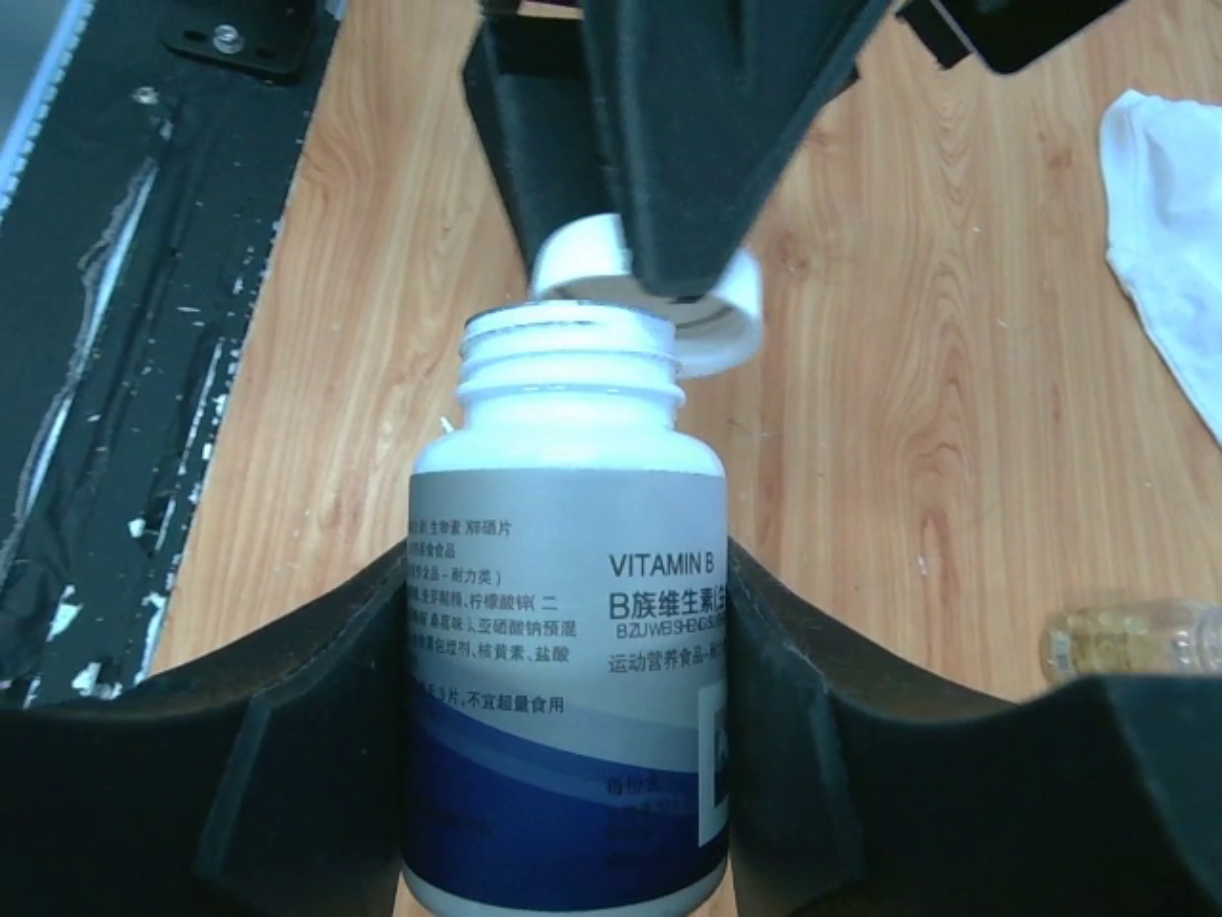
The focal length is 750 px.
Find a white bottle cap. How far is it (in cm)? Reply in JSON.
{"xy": [583, 262], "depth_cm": 11.6}
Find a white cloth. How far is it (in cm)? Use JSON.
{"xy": [1159, 148], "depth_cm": 48.4}
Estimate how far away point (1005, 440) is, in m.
0.42
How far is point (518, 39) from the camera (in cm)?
14.9
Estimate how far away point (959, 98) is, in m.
0.49
